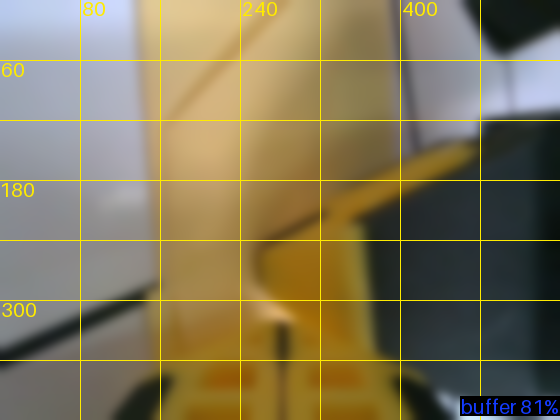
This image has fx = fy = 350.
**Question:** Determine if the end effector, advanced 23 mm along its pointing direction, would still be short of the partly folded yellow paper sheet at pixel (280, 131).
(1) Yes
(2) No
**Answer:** 1

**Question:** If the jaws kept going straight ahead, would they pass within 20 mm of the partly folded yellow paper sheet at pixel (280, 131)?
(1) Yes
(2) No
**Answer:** 2

